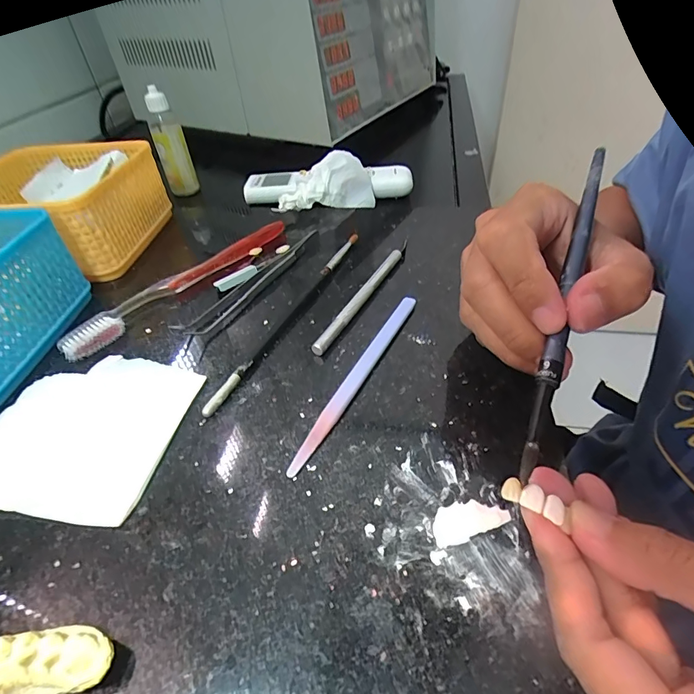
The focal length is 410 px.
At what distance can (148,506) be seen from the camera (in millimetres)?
184

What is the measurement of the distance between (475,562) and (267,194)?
396 mm

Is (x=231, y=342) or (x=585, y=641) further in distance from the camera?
(x=231, y=342)

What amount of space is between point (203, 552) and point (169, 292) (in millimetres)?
192

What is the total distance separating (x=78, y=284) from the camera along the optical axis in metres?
0.289

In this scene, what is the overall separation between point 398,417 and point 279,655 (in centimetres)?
10.9

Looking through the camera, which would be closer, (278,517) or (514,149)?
(278,517)

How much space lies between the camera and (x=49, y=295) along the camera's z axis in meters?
0.264

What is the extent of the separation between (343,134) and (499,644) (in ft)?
1.700

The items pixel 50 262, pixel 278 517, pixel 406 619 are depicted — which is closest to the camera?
pixel 406 619

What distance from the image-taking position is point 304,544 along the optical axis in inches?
6.57

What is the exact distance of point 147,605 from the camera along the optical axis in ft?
0.506

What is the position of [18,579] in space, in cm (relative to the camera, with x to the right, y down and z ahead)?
(-13.1, 9.2, 16.5)

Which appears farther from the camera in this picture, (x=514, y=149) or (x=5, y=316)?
(x=514, y=149)

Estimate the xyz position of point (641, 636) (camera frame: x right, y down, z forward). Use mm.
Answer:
(90, 89, 127)

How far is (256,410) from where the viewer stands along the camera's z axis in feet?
0.712

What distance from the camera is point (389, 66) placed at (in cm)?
56.8

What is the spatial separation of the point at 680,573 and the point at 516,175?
1.092 m

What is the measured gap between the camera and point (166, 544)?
0.171 m

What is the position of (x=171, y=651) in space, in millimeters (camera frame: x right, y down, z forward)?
(-61, 105, 144)

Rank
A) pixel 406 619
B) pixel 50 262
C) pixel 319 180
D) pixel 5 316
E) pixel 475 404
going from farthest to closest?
pixel 319 180, pixel 50 262, pixel 5 316, pixel 475 404, pixel 406 619

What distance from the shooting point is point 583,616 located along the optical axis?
0.125 metres

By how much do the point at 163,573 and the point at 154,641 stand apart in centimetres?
2.3
